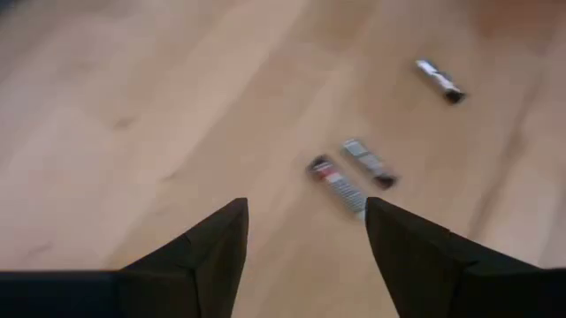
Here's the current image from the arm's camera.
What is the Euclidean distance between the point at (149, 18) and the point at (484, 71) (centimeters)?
26.6 centimeters

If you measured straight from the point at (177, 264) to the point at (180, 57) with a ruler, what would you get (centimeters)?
19.0 centimeters

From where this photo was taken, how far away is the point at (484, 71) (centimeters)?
22.6 centimeters

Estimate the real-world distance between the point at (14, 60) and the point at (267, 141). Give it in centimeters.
18.8 centimeters

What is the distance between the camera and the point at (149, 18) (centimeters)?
21.7 centimeters

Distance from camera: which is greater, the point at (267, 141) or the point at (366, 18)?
the point at (366, 18)

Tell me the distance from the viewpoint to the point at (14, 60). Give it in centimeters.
20.1 centimeters

